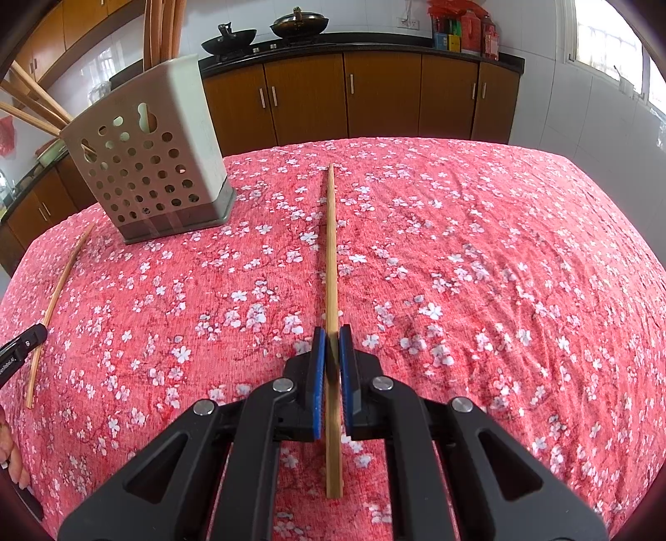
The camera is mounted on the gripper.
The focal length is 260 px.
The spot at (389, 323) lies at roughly 13cm from the camera.
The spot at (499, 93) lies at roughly 103cm from the camera.
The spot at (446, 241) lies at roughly 17cm from the camera.
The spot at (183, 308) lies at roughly 15cm from the camera.
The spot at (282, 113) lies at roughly 107cm from the camera.
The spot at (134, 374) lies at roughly 11cm from the camera.
